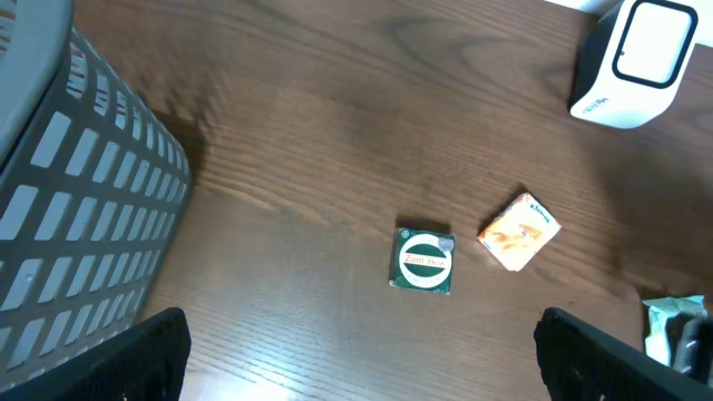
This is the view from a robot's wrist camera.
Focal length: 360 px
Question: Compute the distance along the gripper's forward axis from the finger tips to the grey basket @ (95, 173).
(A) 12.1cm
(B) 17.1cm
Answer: (A) 12.1cm

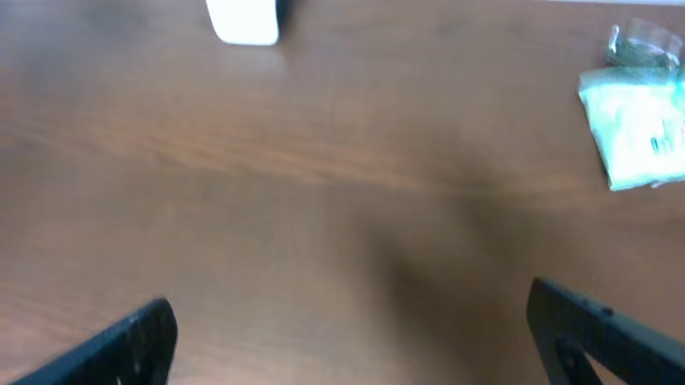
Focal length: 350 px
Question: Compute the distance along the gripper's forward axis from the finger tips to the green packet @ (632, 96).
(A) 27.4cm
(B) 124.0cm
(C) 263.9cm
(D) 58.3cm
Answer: (A) 27.4cm

